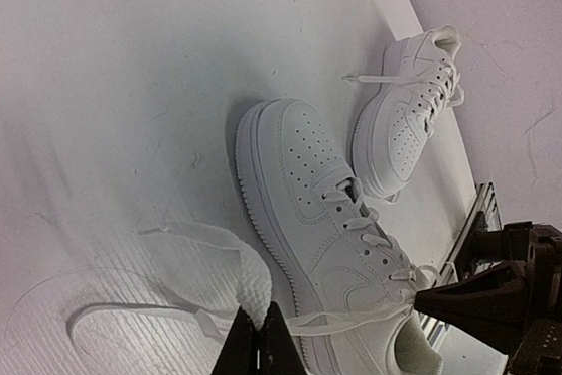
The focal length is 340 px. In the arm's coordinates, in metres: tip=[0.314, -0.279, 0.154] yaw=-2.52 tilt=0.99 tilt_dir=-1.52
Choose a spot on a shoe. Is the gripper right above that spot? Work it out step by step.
Shoe: at (419, 84)
Where the gripper would land: (119, 274)
Error right in the image ≈ 0.296 m
Error up in the image ≈ 0.207 m
Image right, in the arm's axes = (cos(yaw), sin(yaw)) = (cos(-2.52), sin(-2.52)) = (-0.813, -0.582)
Image up, in the arm's axes = (-sin(yaw), cos(yaw)) = (0.582, -0.813)
Move = error right * image right + error up * image up = 0.296 * (-0.813, -0.582) + 0.207 * (0.582, -0.813) = (-0.120, -0.341) m
Target = tip + move = (0.314, -0.279) + (-0.120, -0.341) = (0.194, -0.620) m
Length of the move = sqrt((-0.120)^2 + (-0.341)^2) = 0.361 m
Lined up (within 0.02 m)? 0.361 >= 0.02, so no
